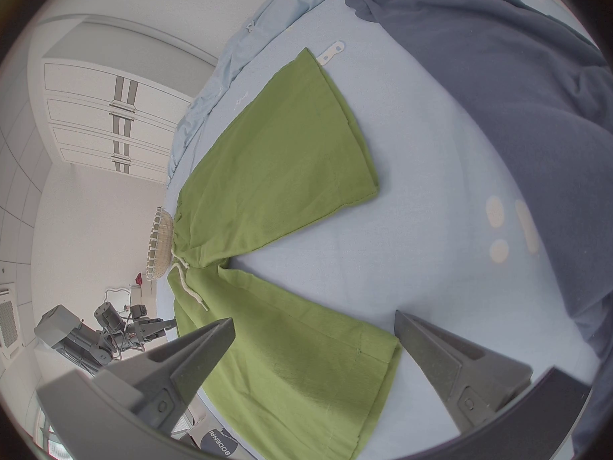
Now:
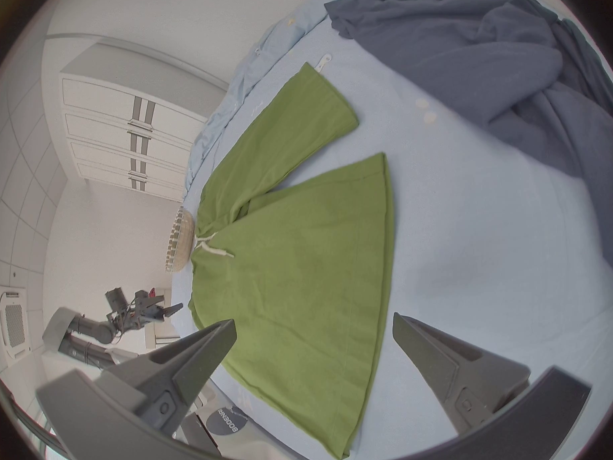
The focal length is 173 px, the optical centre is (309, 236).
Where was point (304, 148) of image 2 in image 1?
[294, 203]
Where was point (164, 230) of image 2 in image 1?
[147, 217]
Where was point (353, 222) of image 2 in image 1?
[354, 357]
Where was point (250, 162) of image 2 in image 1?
[226, 184]
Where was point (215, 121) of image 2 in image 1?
[198, 106]
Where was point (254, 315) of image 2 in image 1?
[237, 376]
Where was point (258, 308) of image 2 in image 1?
[241, 373]
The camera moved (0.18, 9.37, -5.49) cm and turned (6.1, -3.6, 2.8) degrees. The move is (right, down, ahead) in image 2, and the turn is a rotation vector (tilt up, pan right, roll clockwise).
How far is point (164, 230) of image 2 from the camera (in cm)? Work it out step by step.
Match in image 1: (147, 217)
Lens distortion: too large to triangulate
Depth ≈ 232.5 cm
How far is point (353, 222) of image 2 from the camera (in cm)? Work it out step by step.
Match in image 1: (354, 357)
Lens distortion: too large to triangulate
Depth ≈ 13.7 cm
